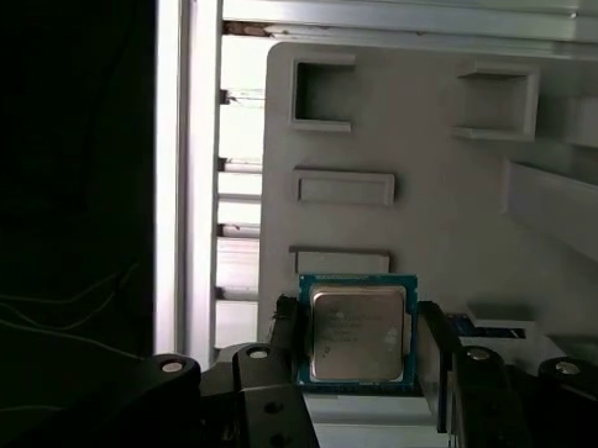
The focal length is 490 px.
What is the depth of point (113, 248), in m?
1.148
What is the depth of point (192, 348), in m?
0.304
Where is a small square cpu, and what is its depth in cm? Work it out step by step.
Location: (358, 340)
Edge pixels: (357, 384), (358, 277)
Apparent size = sqrt((358 - 357)^2 + (384 - 277)^2) = 107 px
Physical size ≈ 3.4 cm
Depth = focal length * physical size / apparent size = 490 * 3.4 / 107 = 15.6 cm
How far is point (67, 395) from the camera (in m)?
1.195
